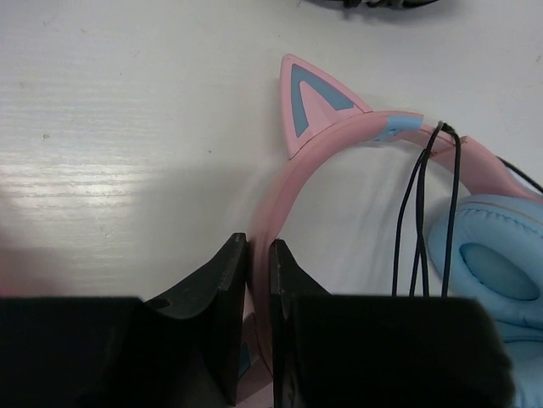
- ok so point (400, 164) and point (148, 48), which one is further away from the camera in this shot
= point (400, 164)
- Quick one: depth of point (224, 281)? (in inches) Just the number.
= 3.7
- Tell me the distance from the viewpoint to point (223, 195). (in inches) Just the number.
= 7.3
